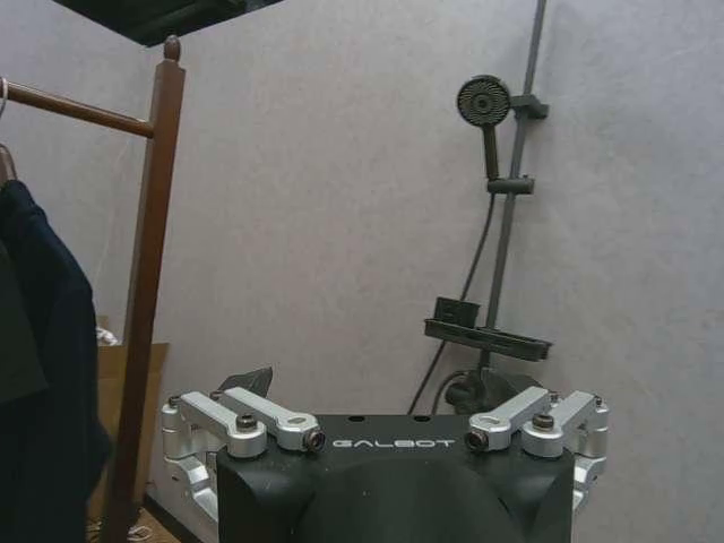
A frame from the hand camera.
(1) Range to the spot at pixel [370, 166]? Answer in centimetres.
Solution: 138.6
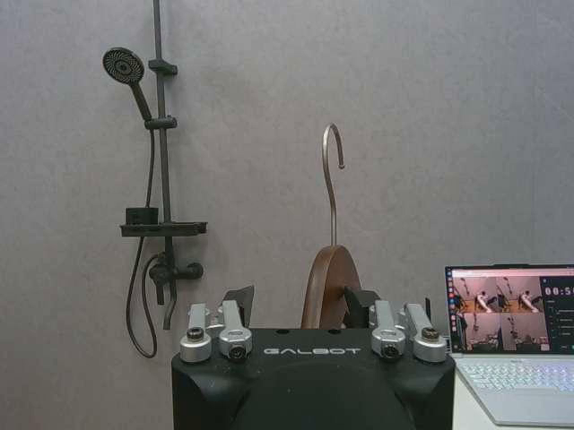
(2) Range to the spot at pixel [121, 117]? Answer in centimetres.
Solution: 130.6
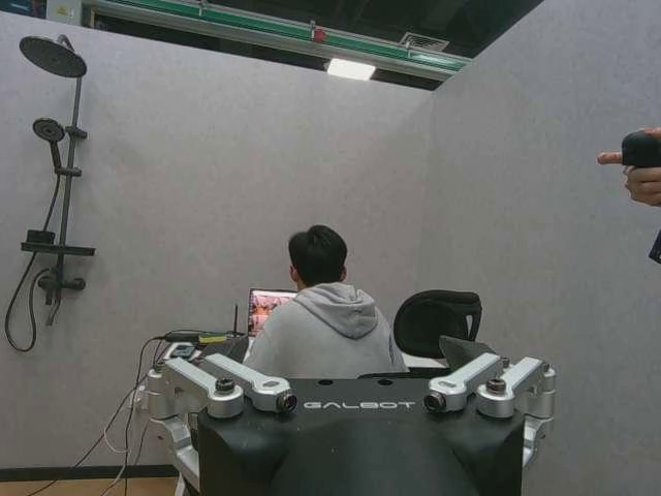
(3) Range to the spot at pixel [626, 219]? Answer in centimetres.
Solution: 110.0
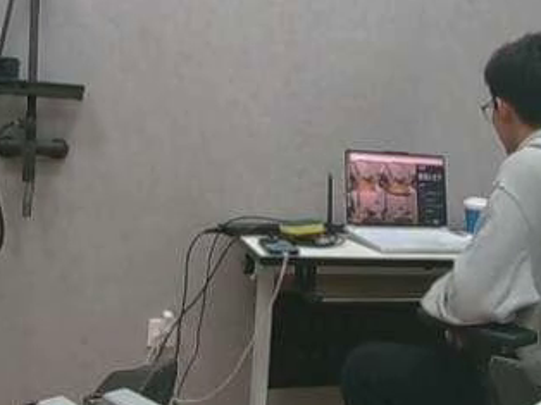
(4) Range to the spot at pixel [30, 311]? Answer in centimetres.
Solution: 205.1
